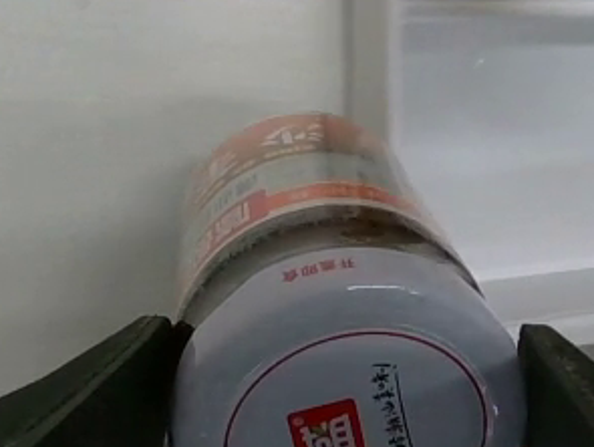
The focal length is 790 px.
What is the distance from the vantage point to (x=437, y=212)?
0.943 feet

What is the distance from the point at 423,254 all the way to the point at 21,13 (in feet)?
0.539

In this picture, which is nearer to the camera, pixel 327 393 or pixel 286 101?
pixel 327 393

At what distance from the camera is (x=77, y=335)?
0.906ft

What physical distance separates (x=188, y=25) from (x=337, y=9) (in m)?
0.049

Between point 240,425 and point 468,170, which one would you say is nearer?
point 240,425

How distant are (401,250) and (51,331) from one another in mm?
176

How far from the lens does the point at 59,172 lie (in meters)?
0.259

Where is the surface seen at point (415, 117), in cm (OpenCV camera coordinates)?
(4.2, -3.7, 27.5)

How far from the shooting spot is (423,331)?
0.408 feet

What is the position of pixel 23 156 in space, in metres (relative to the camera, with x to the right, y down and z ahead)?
(-0.085, -0.021, 0.255)

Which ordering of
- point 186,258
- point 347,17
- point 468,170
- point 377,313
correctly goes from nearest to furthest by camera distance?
1. point 377,313
2. point 186,258
3. point 347,17
4. point 468,170

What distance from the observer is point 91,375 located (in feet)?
0.375

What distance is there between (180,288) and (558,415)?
0.255 feet

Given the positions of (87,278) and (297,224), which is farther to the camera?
(87,278)

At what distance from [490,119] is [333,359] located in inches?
7.09

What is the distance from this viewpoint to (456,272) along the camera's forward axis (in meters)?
0.135

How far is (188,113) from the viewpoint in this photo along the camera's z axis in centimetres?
26.3

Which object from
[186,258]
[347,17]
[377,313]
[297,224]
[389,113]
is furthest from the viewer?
[347,17]

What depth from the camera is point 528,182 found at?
292 millimetres

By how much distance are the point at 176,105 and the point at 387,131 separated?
0.070 meters

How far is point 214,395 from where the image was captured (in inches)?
4.91

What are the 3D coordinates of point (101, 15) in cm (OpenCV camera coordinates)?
(-5.9, -6.3, 24.9)
